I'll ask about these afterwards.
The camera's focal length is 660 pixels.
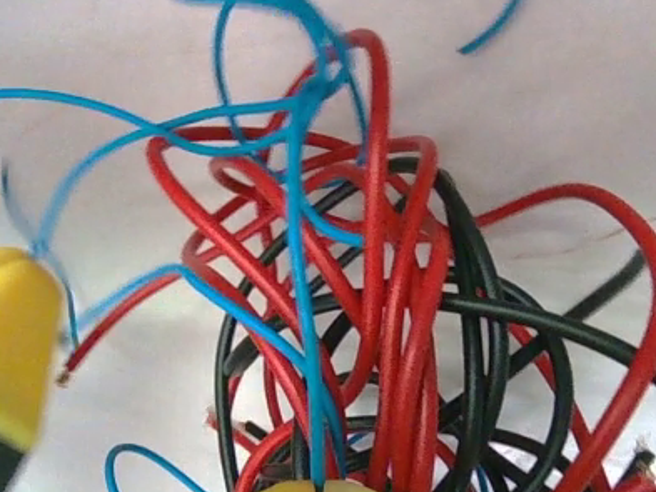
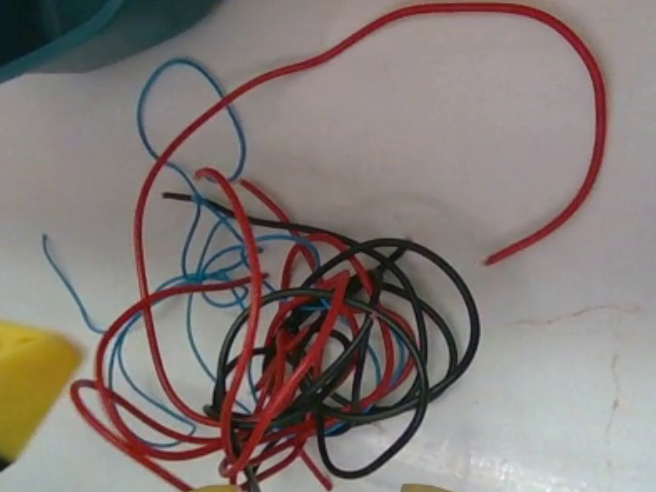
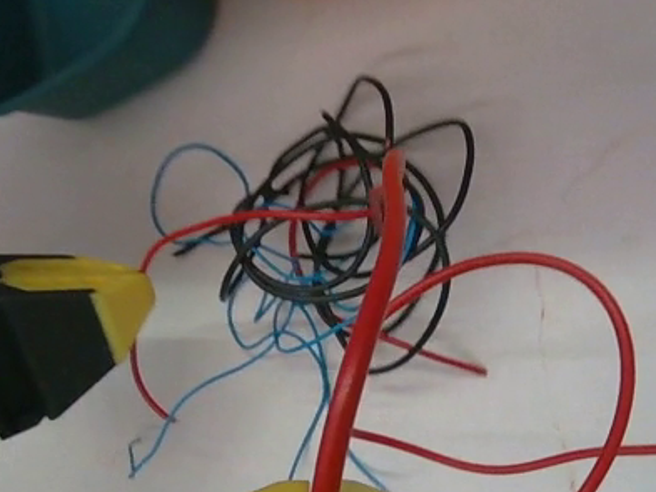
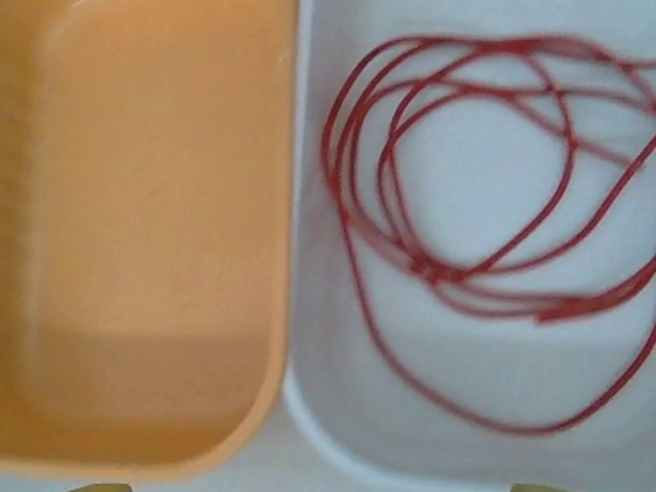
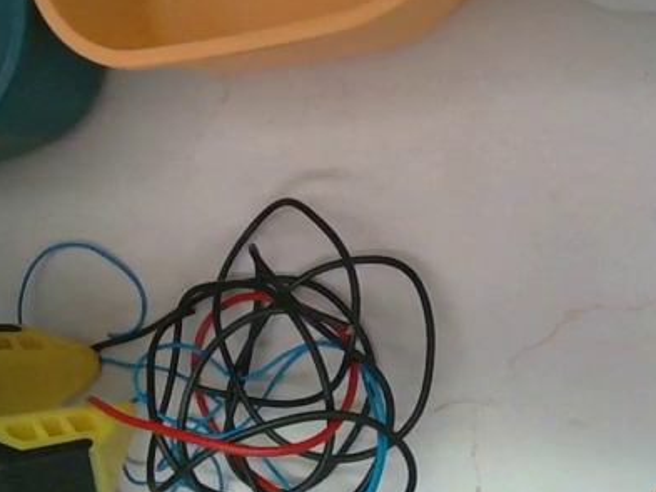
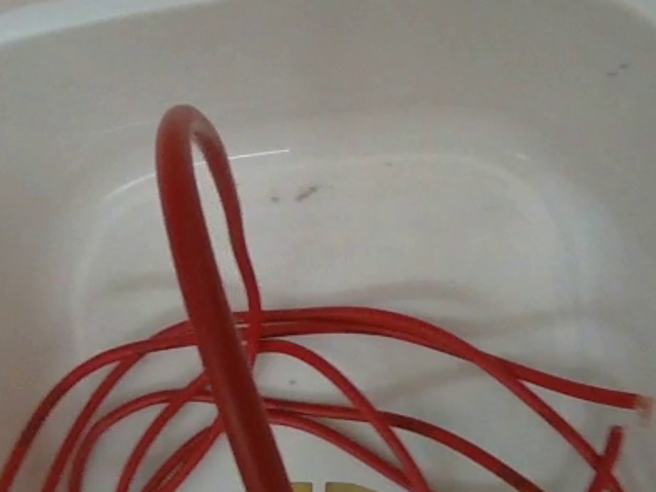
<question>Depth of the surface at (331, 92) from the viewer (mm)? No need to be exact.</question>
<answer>140 mm</answer>
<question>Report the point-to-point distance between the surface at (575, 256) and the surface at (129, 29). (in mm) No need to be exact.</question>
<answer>104 mm</answer>
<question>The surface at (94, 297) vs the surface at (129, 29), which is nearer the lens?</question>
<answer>The surface at (129, 29)</answer>
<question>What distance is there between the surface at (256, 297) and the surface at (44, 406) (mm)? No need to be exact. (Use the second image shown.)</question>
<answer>93 mm</answer>
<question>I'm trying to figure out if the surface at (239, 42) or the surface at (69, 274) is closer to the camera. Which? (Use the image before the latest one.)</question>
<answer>The surface at (239, 42)</answer>
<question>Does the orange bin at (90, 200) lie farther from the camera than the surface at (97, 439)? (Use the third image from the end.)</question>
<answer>Yes</answer>
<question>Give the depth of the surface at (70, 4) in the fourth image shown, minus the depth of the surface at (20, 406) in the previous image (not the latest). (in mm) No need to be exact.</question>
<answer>54 mm</answer>
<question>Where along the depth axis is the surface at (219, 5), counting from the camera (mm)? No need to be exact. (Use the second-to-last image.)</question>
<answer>277 mm</answer>
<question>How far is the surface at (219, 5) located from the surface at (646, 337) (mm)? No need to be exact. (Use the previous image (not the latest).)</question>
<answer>210 mm</answer>
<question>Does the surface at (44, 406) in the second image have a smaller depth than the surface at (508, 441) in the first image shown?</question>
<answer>No</answer>
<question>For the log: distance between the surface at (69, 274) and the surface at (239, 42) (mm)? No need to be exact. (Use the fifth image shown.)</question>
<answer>159 mm</answer>
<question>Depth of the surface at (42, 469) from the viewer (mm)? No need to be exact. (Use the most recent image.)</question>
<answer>161 mm</answer>
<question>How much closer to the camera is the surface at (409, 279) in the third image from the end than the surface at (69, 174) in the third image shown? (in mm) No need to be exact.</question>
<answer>133 mm</answer>
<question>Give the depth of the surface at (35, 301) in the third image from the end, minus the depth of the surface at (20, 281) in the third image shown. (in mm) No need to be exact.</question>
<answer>49 mm</answer>
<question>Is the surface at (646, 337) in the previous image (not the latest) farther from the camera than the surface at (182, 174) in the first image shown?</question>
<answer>Yes</answer>
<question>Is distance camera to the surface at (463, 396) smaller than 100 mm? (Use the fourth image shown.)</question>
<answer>No</answer>
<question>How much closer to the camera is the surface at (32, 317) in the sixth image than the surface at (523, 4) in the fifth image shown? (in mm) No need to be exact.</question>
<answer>80 mm</answer>
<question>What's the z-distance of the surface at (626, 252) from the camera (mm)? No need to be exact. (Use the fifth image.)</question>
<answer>231 mm</answer>
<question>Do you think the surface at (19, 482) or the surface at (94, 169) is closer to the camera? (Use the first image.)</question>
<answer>The surface at (94, 169)</answer>
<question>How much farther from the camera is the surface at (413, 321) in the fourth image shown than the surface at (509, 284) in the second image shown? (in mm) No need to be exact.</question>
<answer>38 mm</answer>
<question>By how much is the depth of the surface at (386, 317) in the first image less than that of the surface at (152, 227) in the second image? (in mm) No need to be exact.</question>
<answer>239 mm</answer>
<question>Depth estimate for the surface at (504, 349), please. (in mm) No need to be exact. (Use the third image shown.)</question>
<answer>287 mm</answer>
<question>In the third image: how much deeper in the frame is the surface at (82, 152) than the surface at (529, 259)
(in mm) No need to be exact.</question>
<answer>132 mm</answer>
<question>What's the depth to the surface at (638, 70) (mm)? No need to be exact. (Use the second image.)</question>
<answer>216 mm</answer>
